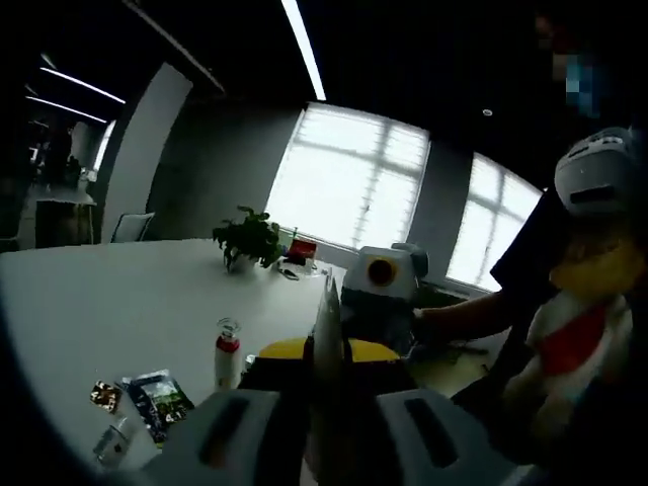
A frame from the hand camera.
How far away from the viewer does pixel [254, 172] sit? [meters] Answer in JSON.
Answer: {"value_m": 2.620}
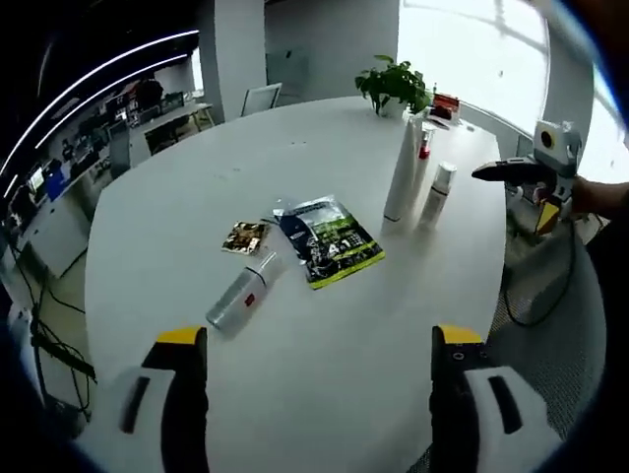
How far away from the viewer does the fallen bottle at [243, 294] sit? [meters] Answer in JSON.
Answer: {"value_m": 0.224}
